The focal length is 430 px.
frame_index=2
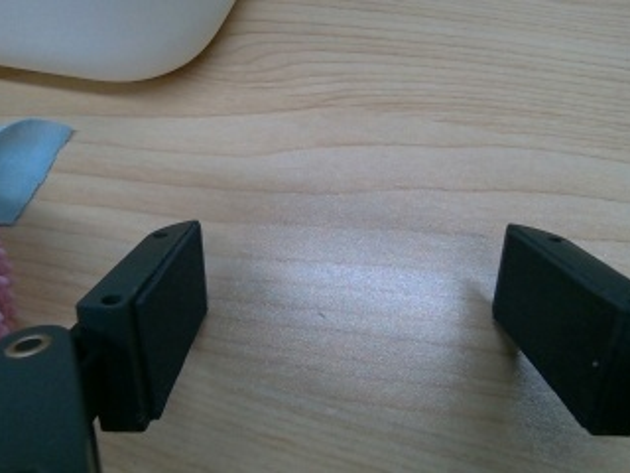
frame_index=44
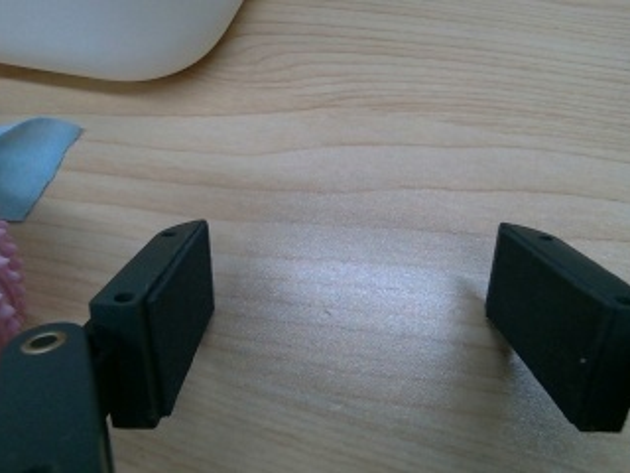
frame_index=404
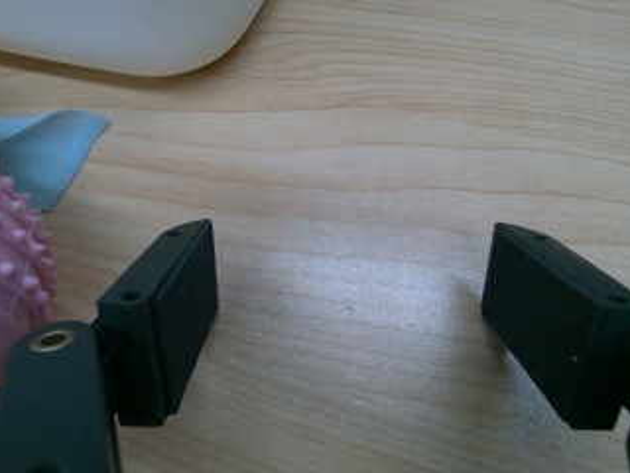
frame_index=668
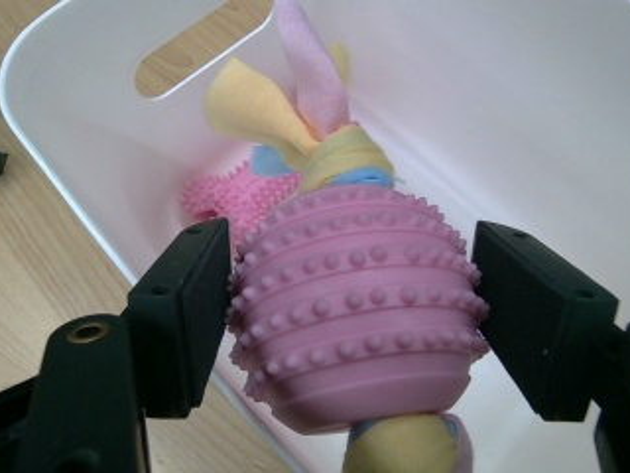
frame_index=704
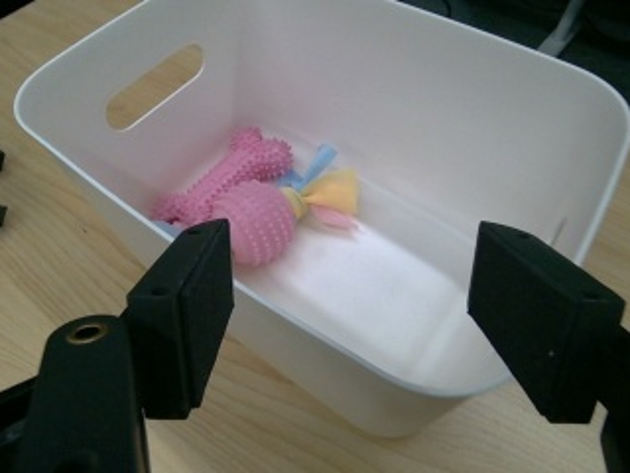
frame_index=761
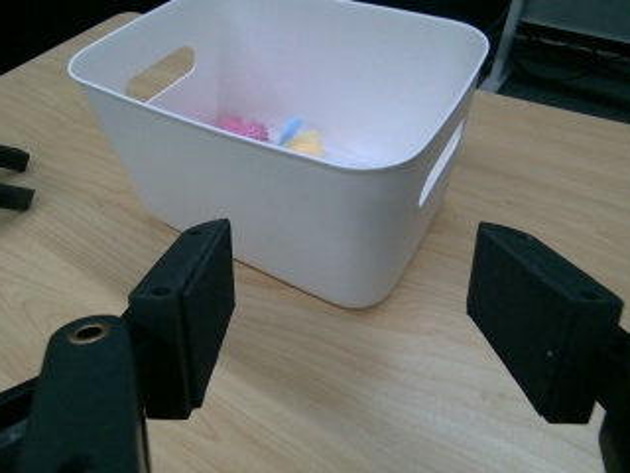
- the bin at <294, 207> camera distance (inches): 9.9
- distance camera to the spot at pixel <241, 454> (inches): 10.3
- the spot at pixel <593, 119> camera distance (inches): 18.5
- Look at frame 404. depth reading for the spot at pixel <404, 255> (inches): 4.4
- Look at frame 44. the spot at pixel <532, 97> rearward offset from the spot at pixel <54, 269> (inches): 1.2
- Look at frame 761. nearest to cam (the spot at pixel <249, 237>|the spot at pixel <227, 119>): spot at pixel <249, 237>
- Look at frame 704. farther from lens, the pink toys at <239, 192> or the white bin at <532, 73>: pink toys
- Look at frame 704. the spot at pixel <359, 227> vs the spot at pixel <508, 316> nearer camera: spot at pixel <508, 316>
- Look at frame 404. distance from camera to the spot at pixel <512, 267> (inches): 3.2
